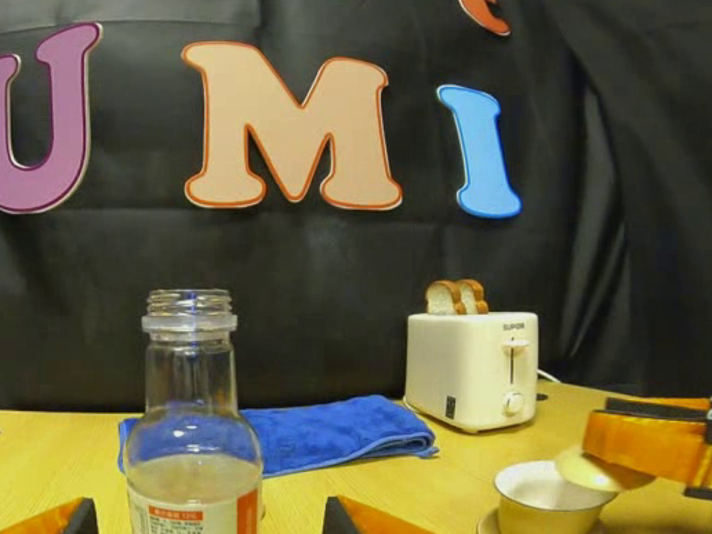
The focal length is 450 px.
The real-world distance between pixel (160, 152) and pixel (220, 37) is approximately 0.264 m.
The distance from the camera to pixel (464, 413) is 0.585 m.
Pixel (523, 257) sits 0.897 m from the camera.
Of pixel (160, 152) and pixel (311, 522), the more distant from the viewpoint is pixel (160, 152).
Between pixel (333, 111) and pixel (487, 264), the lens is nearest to pixel (333, 111).
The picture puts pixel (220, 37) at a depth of 0.632 m.
